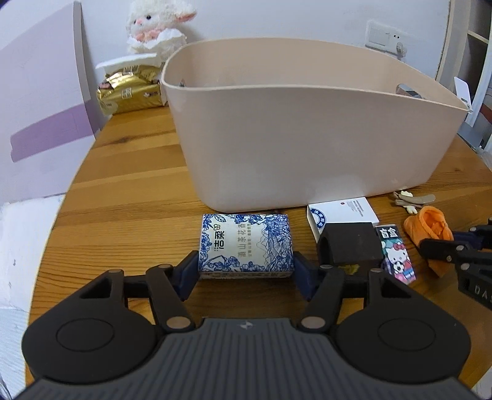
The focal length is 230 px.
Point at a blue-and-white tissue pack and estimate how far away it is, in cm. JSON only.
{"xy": [246, 242], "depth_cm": 14.5}
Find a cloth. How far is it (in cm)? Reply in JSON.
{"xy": [430, 227], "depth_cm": 15.6}
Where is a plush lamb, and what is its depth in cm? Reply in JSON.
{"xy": [156, 24], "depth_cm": 33.6}
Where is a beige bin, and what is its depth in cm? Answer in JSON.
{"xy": [307, 138], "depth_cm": 13.4}
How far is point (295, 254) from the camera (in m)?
0.142
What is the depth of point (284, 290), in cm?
15.5
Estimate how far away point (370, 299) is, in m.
0.067
